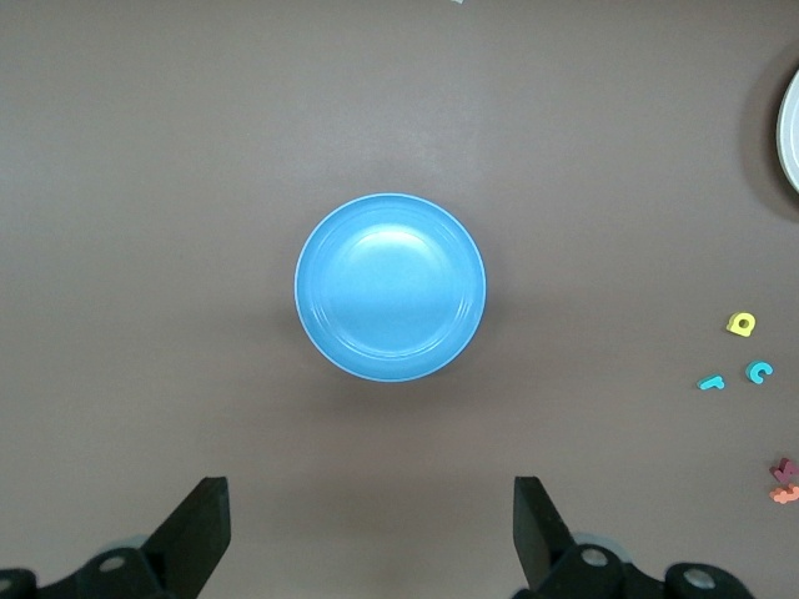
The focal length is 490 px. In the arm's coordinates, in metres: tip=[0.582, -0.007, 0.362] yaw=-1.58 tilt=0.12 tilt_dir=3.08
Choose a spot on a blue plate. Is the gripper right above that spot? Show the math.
Blue plate: at (390, 287)
Where the gripper would land: (395, 294)
Error right in the image: about -0.006 m
Error up in the image: about 0.008 m
Image right, in the arm's axes = (cos(yaw), sin(yaw)) = (cos(-1.58), sin(-1.58)) = (-0.009, -1.000)
Image up, in the arm's axes = (-sin(yaw), cos(yaw)) = (1.000, -0.009)
Move = error right * image right + error up * image up = -0.006 * (-0.009, -1.000) + 0.008 * (1.000, -0.009) = (0.008, 0.006) m
Goal = tip + move = (0.582, -0.007) + (0.008, 0.006) = (0.590, -0.001) m
Distance to move = sqrt(0.008^2 + 0.006^2) = 0.010 m
Lined up (within 0.02 m)? 0.010 < 0.02, so yes
